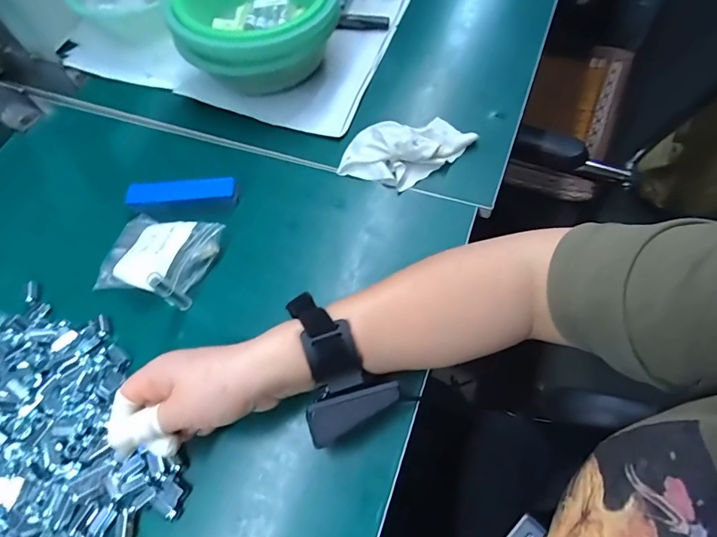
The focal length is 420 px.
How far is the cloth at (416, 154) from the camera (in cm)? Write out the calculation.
Opposite edges: (337, 172), (478, 137)
Actual size: about 15.2 cm
Size in the image = sqrt((478 - 337)^2 + (172 - 137)^2) = 145 px
Depth = focal length * actual size / size in the image = 420 * 15.2 / 145 = 44.0 cm
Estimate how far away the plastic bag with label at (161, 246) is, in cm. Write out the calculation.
Opposite edges: (93, 288), (225, 225)
Actual size: about 13.8 cm
Size in the image = sqrt((225 - 93)^2 + (288 - 225)^2) = 146 px
Depth = focal length * actual size / size in the image = 420 * 13.8 / 146 = 39.7 cm
